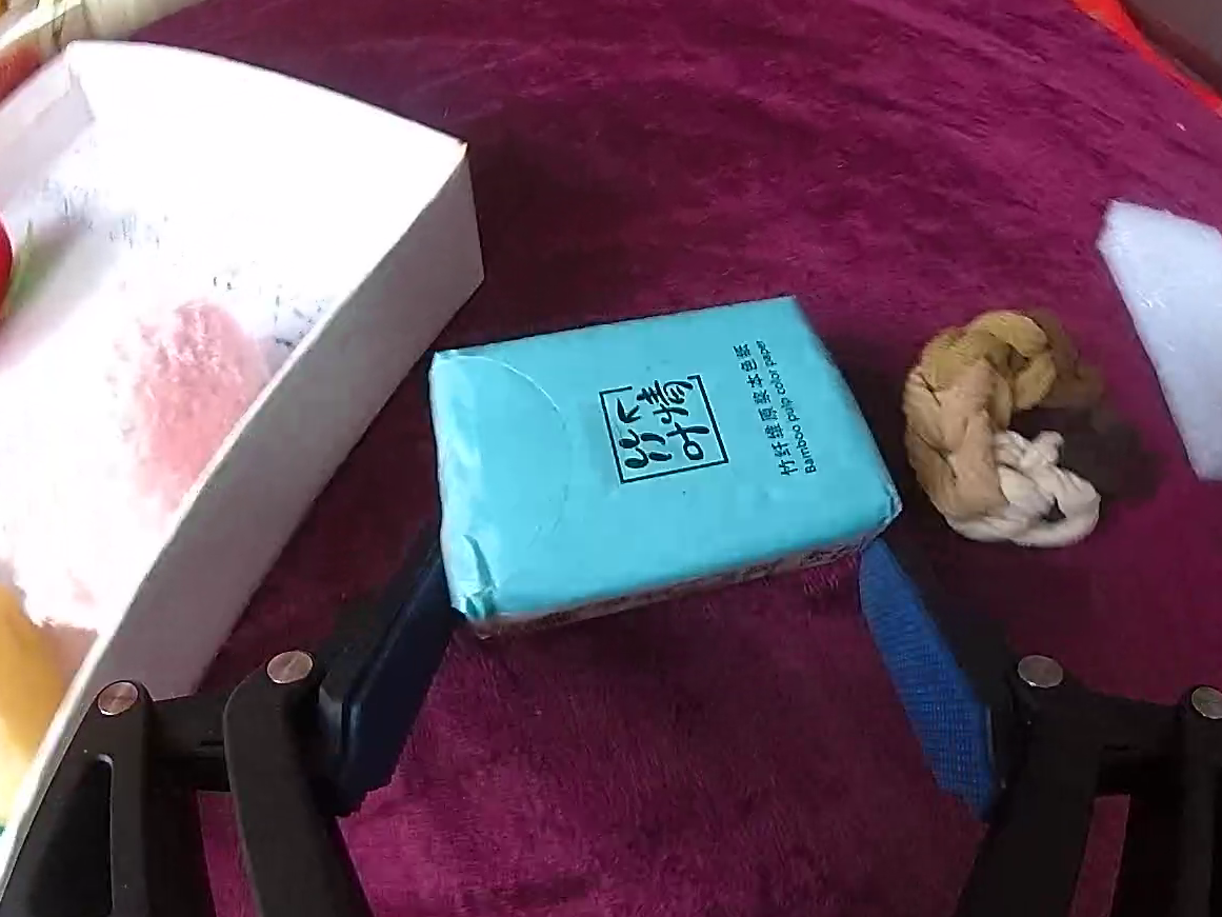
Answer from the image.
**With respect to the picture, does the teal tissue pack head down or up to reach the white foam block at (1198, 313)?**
up

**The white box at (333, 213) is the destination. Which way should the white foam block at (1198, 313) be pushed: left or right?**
left

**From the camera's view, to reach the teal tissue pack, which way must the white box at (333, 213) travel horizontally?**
right

